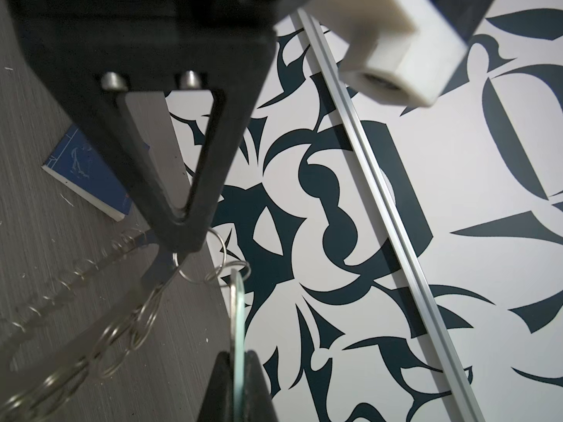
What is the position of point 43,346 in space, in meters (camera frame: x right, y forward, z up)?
(-0.267, 0.246, -0.142)

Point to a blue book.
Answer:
(87,169)

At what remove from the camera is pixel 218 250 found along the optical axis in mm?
663

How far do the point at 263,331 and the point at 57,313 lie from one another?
461 mm

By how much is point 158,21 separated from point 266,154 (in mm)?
588

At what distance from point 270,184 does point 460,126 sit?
1.231 feet

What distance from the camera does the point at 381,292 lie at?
579 millimetres

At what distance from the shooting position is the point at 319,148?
24.15 inches

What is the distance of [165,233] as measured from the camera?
100 millimetres

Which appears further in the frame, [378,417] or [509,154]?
[378,417]

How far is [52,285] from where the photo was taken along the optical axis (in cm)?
27.4

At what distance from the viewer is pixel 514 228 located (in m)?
0.524

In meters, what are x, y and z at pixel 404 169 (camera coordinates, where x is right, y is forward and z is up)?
(0.235, 0.568, 0.076)

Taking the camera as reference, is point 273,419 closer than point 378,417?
Yes

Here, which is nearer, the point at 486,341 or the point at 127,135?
the point at 127,135

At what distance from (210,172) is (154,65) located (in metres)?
0.037

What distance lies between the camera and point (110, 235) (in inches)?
14.77

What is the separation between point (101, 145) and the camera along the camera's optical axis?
0.075 m
